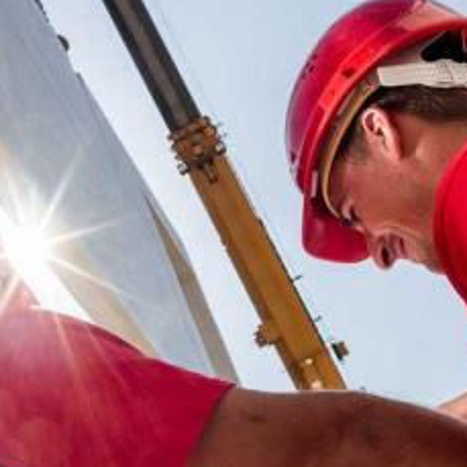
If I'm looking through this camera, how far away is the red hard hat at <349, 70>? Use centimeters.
123 cm
